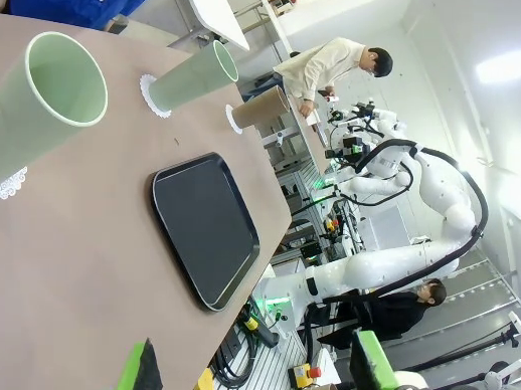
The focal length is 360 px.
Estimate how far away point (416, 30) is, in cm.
419.1
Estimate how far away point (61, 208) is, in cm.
38.1
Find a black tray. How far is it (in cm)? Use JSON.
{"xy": [196, 200], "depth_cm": 67.8}
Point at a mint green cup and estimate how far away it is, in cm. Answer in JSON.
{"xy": [53, 94], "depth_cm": 27.0}
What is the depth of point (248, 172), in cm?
99.7
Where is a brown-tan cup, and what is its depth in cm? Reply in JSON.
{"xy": [270, 105], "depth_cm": 100.3}
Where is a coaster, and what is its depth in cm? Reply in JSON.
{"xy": [6, 190], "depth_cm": 31.2}
